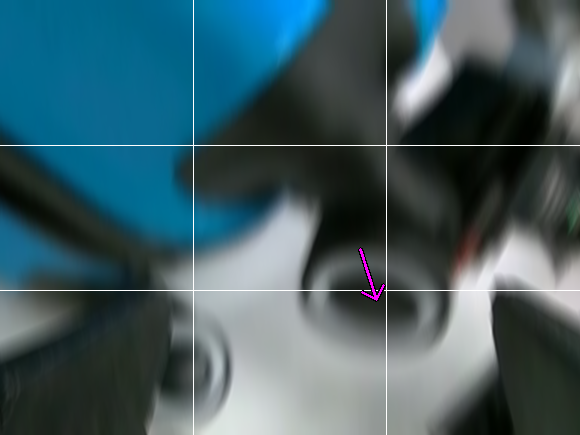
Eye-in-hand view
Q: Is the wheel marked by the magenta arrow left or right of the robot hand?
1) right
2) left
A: 1
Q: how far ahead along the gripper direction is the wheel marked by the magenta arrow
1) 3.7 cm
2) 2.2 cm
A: 1
